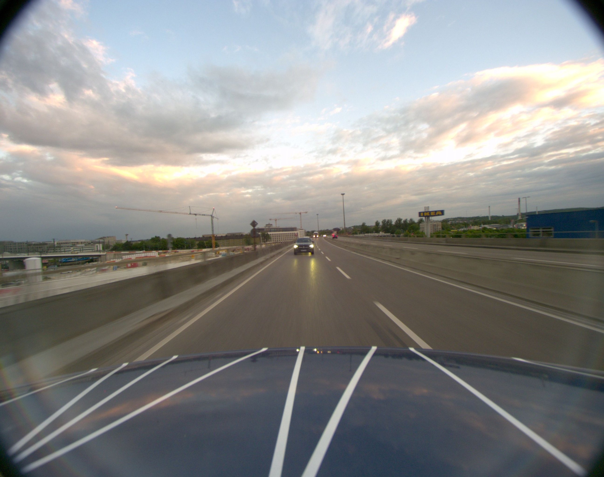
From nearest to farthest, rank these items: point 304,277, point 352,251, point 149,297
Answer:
point 149,297 < point 304,277 < point 352,251

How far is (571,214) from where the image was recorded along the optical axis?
41.3 m

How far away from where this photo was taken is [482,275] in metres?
6.64

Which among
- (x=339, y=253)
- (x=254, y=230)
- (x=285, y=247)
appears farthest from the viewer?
(x=285, y=247)

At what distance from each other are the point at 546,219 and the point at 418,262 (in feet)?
192

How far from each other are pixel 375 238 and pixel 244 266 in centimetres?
4228

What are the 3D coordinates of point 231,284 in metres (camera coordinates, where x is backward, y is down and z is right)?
(-7.57, 1.54, -2.57)

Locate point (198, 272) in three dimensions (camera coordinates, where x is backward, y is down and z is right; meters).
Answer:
(-6.69, 1.00, -3.31)

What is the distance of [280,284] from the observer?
304 inches

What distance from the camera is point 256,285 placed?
7697 mm

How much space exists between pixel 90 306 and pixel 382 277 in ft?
26.9

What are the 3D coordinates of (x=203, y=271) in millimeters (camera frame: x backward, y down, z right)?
(-7094, 1035, -3334)

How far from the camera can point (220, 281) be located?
770 cm

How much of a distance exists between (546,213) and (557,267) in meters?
66.3

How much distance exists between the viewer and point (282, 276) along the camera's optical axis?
30.1 feet

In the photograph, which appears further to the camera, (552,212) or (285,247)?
(552,212)

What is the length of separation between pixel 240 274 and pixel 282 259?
7671 millimetres

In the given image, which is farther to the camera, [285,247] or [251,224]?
[285,247]

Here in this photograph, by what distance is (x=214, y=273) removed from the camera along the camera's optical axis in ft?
25.4

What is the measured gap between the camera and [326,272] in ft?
32.1

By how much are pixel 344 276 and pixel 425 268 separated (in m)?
3.71

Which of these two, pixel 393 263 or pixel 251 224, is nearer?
pixel 393 263

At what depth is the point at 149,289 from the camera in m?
4.63
